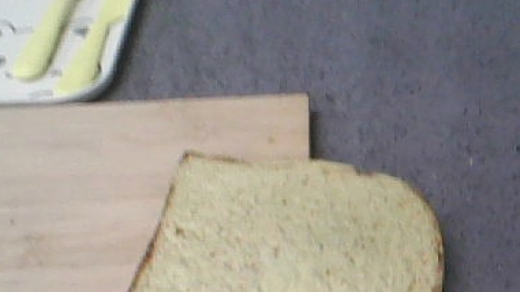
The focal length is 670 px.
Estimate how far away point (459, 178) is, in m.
0.39
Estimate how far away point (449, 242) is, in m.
0.36
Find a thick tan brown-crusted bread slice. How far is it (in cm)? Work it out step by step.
Location: (269, 251)
Edge pixels: (147, 253), (443, 266)
Size in pixels = √((443 − 147)² + (266 − 253)²) = 296 px
Real size ≈ 14.0 cm
Distance = focal length × real size / size in pixels = 670 × 14.0 / 296 = 31.7 cm
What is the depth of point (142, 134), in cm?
39.9
